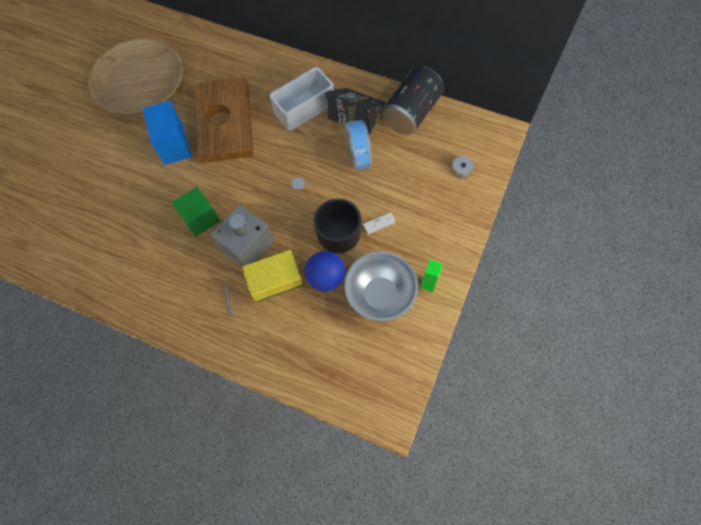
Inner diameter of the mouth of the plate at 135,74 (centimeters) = 17.9
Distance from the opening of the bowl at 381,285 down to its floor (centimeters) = 3.8
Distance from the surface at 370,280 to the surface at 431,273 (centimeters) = 11.8
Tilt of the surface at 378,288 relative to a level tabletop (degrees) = 0
